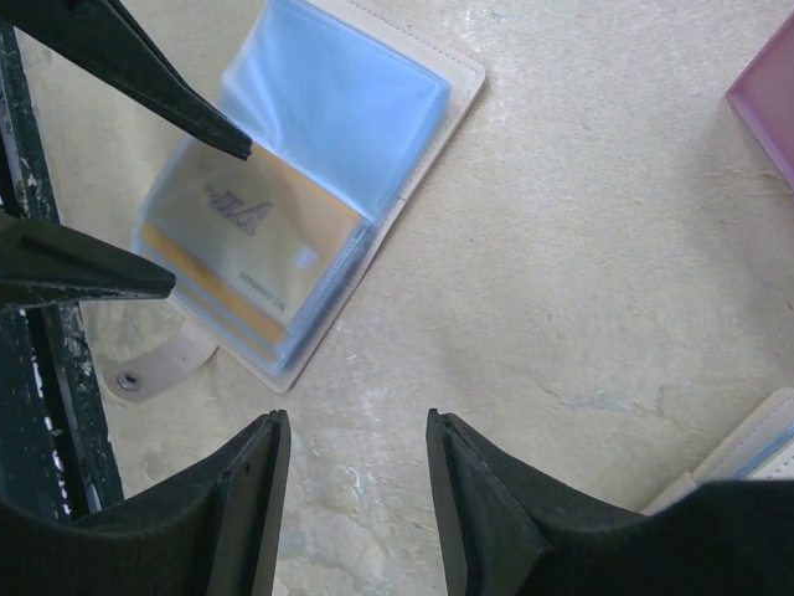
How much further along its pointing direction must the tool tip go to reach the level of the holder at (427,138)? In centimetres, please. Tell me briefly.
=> 11.2 cm along the approach axis.
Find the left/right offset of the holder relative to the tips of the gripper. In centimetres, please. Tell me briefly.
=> About 2.8 cm right.
